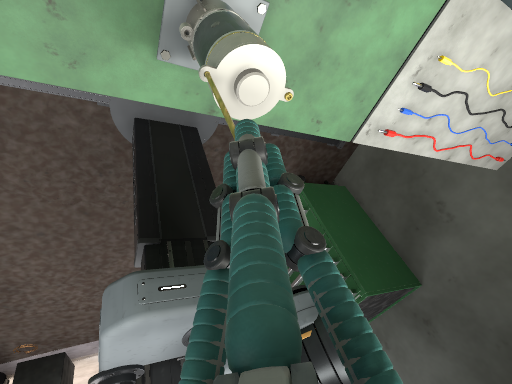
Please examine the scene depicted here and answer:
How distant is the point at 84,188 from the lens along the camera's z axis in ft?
4.990

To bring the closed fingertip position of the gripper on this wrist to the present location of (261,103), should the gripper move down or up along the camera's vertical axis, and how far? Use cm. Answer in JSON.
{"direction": "up", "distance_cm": 7.5}

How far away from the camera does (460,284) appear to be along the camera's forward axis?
138.2 cm

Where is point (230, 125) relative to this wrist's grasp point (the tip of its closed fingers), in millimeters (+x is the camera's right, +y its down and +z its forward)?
(-15, -25, 19)

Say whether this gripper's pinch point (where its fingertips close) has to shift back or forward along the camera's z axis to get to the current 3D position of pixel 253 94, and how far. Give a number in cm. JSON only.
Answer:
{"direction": "forward", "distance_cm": 10.0}

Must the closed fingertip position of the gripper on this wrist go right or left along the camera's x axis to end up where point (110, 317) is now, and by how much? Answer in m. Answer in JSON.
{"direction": "left", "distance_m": 0.199}

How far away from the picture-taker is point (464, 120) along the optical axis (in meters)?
0.773

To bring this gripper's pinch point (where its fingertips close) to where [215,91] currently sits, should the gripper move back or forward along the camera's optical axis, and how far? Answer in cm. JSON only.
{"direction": "forward", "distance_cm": 5.4}

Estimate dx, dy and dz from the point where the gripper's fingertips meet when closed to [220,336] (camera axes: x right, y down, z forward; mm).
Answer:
(-11, 79, -71)

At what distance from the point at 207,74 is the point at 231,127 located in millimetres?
93

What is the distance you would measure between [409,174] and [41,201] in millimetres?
2144

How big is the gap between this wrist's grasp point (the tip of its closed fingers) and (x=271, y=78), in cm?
14.5

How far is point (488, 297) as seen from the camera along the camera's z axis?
50.34 inches

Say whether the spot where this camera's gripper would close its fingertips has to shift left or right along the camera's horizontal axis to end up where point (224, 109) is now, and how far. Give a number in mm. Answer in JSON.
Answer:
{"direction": "left", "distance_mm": 21}

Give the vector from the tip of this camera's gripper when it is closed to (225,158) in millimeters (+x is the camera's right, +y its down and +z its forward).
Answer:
(-17, 1, 5)

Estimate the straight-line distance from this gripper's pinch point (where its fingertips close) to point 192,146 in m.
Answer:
0.946

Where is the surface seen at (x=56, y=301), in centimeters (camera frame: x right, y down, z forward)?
(-161.1, 88.4, 217.0)

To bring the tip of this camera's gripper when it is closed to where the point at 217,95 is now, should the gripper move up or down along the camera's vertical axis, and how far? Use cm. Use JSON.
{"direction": "up", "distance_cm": 5.7}

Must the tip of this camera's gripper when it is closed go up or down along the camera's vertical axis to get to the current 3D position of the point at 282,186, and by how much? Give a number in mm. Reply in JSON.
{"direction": "down", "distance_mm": 20}

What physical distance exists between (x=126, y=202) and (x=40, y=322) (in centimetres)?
160.1
